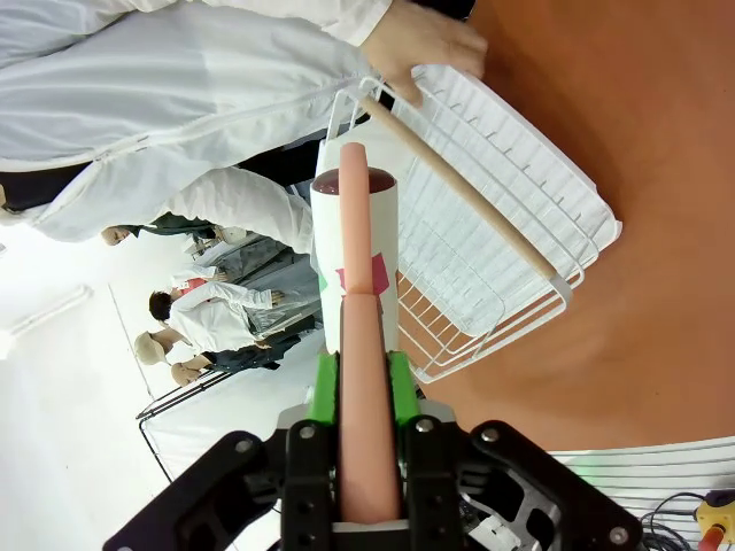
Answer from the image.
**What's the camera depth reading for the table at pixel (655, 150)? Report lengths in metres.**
0.32 m or so.

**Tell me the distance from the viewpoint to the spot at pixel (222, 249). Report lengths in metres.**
Somewhere near 3.49 m.

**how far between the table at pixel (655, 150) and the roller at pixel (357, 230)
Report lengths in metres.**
About 0.34 m.

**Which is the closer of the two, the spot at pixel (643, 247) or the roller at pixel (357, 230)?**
Should be the roller at pixel (357, 230).

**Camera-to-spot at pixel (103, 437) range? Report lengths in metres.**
3.64 m or so.

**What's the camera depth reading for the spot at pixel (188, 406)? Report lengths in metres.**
Maybe 2.89 m.

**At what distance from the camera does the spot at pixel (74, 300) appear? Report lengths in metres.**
Looks like 4.14 m.

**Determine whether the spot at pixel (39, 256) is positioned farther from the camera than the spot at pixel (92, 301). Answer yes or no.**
No.

